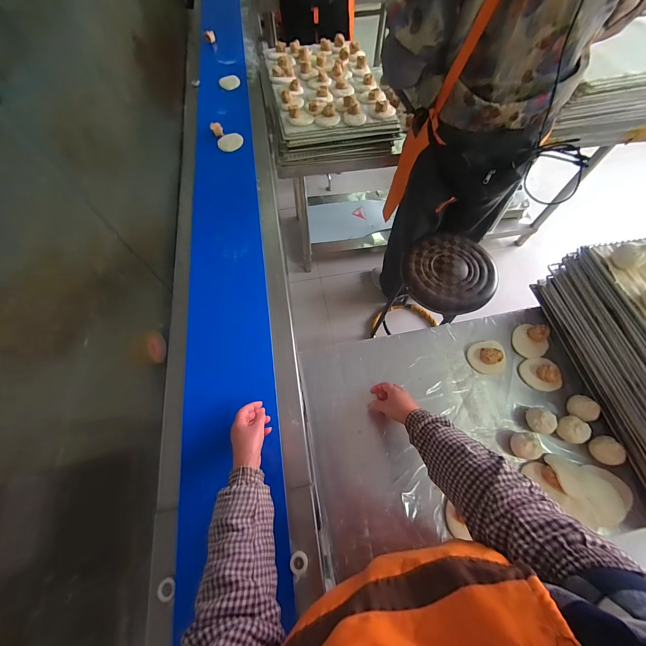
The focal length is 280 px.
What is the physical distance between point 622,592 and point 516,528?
0.098 m

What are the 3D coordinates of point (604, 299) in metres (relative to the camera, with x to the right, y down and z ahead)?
(0.598, -0.050, 0.596)

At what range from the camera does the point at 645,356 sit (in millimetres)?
541

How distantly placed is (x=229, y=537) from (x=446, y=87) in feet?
3.339

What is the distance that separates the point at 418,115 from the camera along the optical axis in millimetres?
885

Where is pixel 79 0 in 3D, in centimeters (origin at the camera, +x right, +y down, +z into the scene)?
(-80.5, -106.4, 92.6)

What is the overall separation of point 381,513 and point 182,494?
0.386 meters

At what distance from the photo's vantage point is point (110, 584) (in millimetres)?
1085

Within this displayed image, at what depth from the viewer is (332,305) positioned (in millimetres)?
1591

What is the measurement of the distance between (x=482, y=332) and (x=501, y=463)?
41.6 cm

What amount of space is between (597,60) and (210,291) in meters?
1.690

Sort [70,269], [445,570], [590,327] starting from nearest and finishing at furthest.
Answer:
[445,570] → [590,327] → [70,269]

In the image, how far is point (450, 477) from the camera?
1.339ft

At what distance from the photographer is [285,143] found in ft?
3.046

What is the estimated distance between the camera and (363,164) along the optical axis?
104.7 cm

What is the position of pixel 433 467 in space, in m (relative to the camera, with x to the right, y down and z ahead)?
(0.174, 0.228, 0.441)

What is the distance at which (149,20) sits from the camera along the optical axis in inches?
61.36

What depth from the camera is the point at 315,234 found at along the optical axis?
1.704m

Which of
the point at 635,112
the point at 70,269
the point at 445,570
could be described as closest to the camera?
the point at 445,570

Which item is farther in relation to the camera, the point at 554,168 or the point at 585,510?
the point at 554,168

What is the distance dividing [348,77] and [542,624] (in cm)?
146.2

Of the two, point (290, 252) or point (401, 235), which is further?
point (290, 252)

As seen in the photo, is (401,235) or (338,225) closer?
(401,235)
